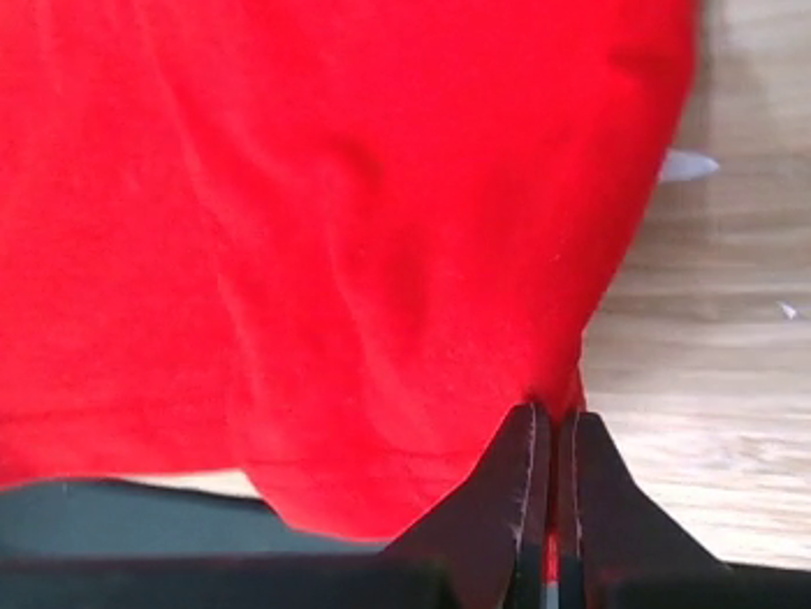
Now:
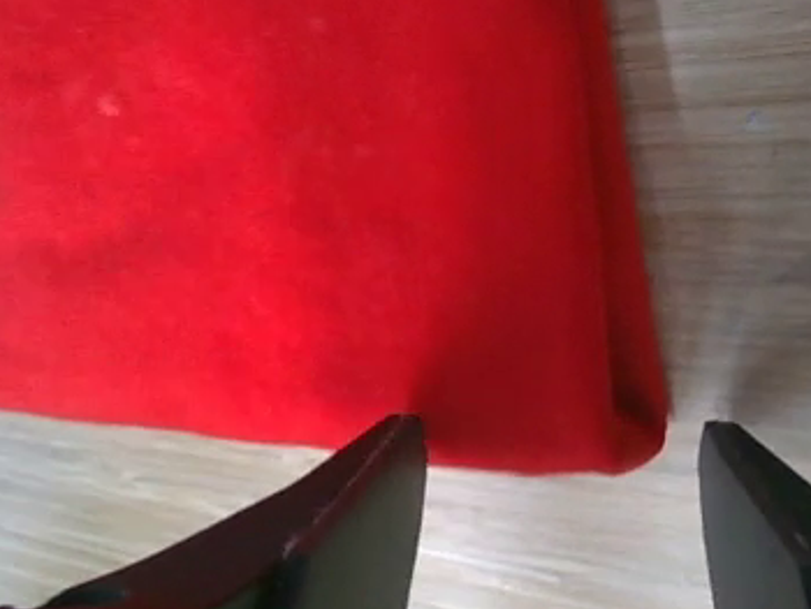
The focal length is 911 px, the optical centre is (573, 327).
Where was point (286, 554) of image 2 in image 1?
on the gripper
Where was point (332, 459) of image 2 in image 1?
on the gripper
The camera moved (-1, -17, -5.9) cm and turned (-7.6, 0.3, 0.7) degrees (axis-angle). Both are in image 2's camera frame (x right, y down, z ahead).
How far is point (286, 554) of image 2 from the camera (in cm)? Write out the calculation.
Same point in image 1: it moves with the camera, so can't triangulate
Depth ≈ 8.7 cm
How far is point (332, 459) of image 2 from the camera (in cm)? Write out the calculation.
Same point in image 1: it moves with the camera, so can't triangulate
Depth ≈ 12.1 cm
